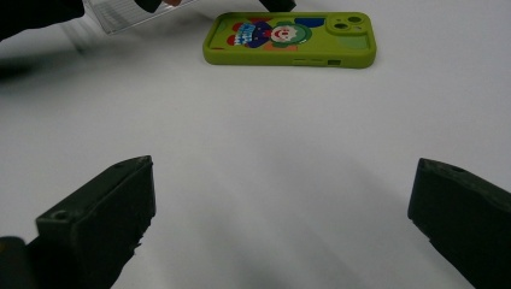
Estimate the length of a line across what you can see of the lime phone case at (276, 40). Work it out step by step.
True size ≈ 15.0 cm
Opposite edges: (205, 40), (374, 40)
Size in the image = 374 − 205 = 169 px
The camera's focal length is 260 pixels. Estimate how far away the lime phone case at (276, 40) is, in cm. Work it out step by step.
Distance from the camera = focal length × true size ÷ size in the image = 260 × 15.0 ÷ 169 = 23.1 cm
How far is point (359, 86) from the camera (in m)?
0.206
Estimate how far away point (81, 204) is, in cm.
6.1
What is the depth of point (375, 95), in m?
0.198
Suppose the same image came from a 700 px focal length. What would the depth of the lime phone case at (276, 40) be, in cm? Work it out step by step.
Distance from the camera = focal length × true size ÷ size in the image = 700 × 15.0 ÷ 169 = 62.1 cm
